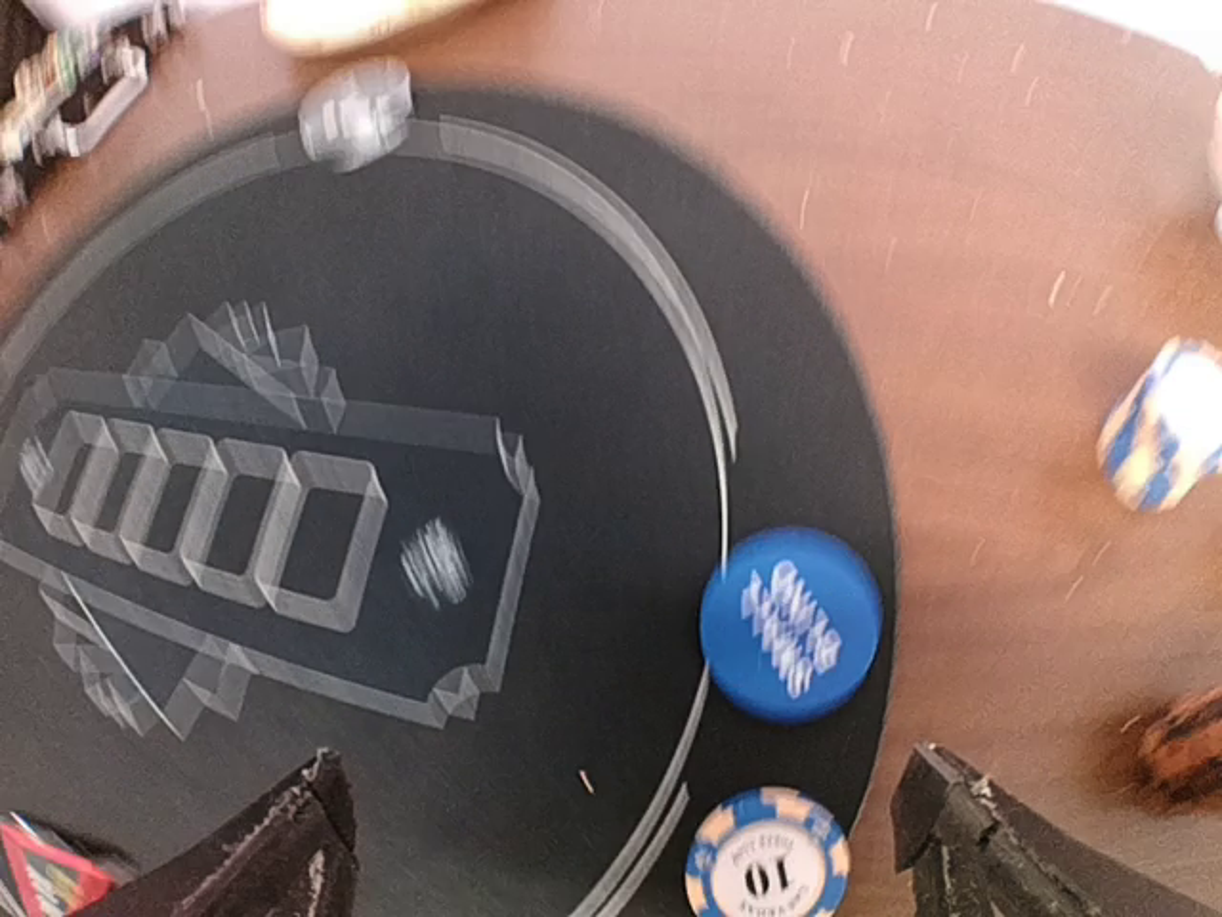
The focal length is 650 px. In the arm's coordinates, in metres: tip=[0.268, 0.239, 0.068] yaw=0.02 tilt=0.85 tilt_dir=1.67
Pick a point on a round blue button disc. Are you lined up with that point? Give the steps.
Round blue button disc: pixel (791, 616)
Spot straight below the gripper: (656, 775)
Gap right in the picture: about 0.037 m
Gap up in the picture: about 0.040 m
Picture right, in the arm's axes = (cos(yaw), sin(yaw)) = (cos(0.02), sin(0.02)) = (1.000, 0.020)
Picture up, in the arm's axes = (-sin(yaw), cos(yaw)) = (-0.020, 1.000)
Move = gap right * picture right + gap up * picture up = 0.037 * (1.000, 0.020) + 0.040 * (-0.020, 1.000) = (0.036, 0.041) m
New position = tip + move = (0.268, 0.239) + (0.036, 0.041) = (0.304, 0.280) m
Length of the move = sqrt(0.036^2 + 0.041^2) = 0.055 m
Lined up (within 0.02 m)? 0.055 >= 0.02, so no
